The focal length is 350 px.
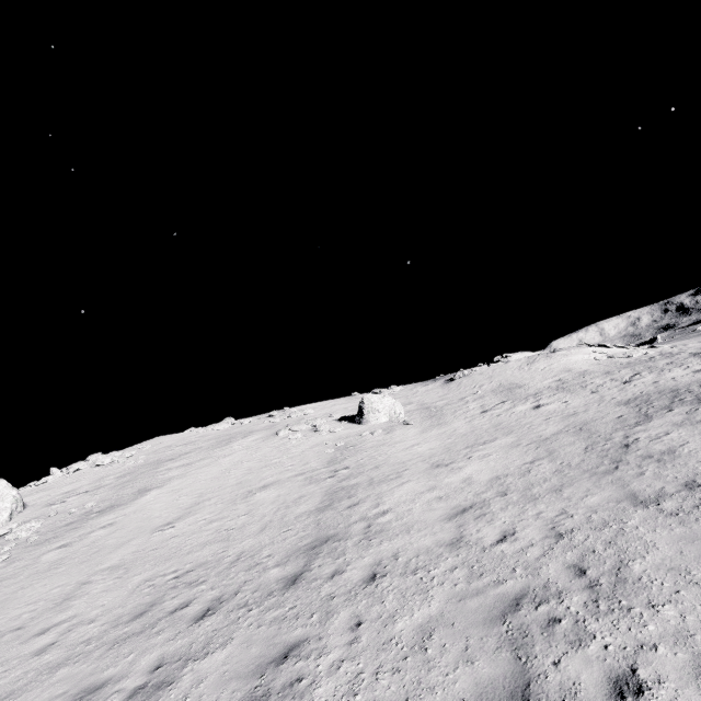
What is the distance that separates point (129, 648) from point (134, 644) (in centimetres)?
12

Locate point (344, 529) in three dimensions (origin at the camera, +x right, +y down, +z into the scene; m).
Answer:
(-0.19, 5.54, 10.84)

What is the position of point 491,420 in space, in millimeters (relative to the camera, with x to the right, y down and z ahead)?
(7849, 3879, 19547)

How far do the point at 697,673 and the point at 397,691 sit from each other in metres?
3.60

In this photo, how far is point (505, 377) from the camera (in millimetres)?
32125

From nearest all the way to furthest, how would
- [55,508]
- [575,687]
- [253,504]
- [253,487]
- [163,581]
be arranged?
1. [575,687]
2. [163,581]
3. [253,504]
4. [253,487]
5. [55,508]

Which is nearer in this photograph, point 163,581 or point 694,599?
point 694,599

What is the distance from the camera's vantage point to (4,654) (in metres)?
8.77

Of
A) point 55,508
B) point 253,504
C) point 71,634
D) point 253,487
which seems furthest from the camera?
point 55,508

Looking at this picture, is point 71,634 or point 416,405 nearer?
point 71,634

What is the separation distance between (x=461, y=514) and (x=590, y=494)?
127 inches

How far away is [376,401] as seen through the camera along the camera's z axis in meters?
25.3

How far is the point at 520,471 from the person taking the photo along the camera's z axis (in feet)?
38.1

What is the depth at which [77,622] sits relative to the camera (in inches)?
370

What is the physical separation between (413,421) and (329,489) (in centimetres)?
1031

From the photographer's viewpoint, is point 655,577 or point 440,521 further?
point 440,521

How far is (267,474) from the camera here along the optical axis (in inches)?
729

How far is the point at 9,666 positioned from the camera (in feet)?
27.1

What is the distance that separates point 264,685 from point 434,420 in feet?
60.8

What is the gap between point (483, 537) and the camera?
8289 mm

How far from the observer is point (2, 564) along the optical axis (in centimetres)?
1466

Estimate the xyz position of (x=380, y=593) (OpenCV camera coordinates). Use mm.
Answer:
(624, 5026, 7262)

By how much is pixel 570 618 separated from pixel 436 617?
211cm
